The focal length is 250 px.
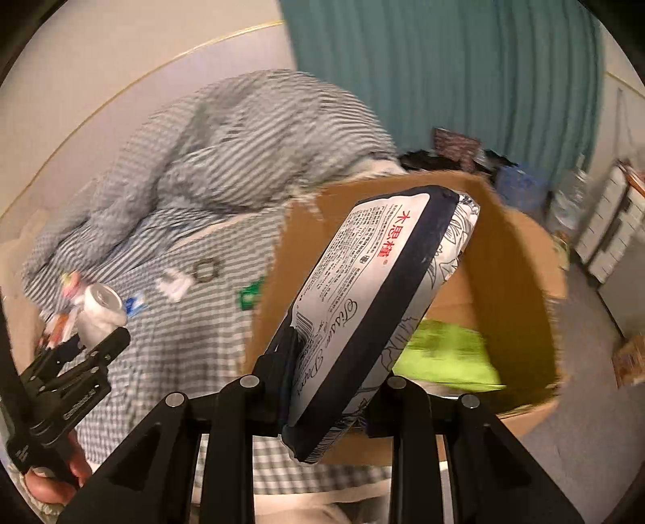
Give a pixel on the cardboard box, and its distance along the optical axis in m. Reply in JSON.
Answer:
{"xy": [508, 258], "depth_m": 0.213}

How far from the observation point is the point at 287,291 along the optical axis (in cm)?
27.4

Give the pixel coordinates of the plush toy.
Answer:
[100,310]

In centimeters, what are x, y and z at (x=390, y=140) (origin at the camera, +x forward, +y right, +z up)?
(63.5, 19.6, 37.8)

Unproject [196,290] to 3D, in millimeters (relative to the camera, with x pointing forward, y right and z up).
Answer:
(472, -263, -42)

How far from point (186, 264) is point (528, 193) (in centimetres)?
179.2

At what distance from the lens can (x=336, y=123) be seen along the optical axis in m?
0.518

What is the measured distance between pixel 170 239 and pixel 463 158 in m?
1.898

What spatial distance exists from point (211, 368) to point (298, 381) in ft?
1.089

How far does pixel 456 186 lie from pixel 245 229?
445 mm

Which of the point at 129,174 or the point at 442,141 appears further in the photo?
the point at 442,141

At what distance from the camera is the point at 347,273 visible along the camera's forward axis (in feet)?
0.323

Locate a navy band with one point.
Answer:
(374,306)

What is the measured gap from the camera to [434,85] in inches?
49.77

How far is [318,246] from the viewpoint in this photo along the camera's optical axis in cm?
35.7

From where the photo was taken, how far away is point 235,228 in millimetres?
568

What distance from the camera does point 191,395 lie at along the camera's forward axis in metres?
0.321

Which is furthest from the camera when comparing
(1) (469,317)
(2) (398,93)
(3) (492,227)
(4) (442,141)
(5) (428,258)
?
(4) (442,141)

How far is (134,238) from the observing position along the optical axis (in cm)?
56.2

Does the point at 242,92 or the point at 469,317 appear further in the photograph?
the point at 242,92
